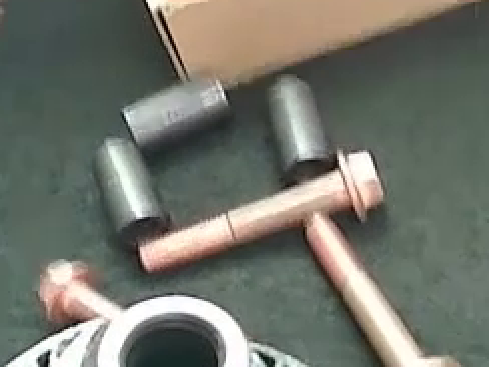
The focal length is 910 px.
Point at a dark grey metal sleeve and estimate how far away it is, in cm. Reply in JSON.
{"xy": [189, 107], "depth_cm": 31.1}
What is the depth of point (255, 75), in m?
0.33
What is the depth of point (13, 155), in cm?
34.3
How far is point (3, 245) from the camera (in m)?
0.32
